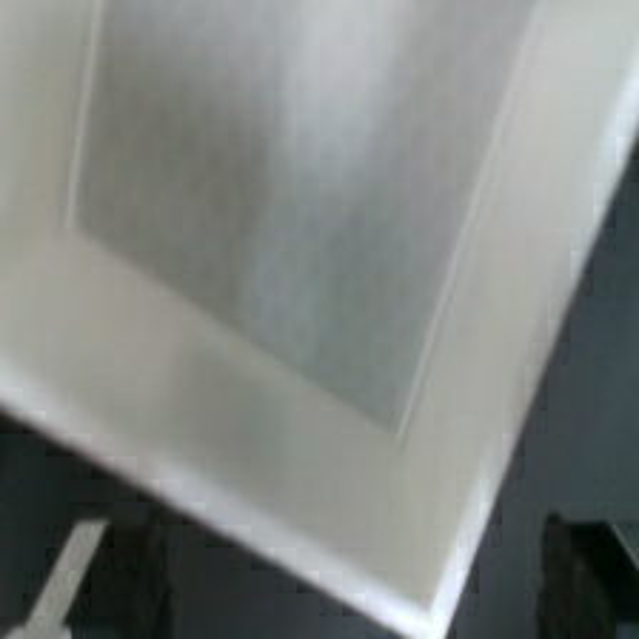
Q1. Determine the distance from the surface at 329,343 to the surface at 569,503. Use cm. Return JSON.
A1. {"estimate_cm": 8.0}

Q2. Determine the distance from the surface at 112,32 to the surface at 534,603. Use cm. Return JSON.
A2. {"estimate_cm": 15.4}

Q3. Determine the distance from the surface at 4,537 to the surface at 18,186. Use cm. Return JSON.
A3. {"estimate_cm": 7.0}

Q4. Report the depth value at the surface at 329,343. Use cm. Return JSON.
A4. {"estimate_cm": 12.6}

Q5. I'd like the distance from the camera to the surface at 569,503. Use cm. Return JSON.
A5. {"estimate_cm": 13.9}

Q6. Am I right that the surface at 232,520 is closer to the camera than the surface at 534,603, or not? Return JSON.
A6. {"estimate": true}

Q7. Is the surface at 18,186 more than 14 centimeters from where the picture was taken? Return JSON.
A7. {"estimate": false}

